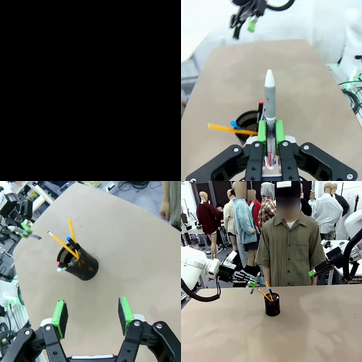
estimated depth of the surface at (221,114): 16in.
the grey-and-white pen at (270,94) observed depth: 5in.
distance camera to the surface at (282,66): 23in.
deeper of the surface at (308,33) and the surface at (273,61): The surface at (308,33).
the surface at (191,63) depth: 71in.
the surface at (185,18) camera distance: 53in.
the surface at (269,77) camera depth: 5in.
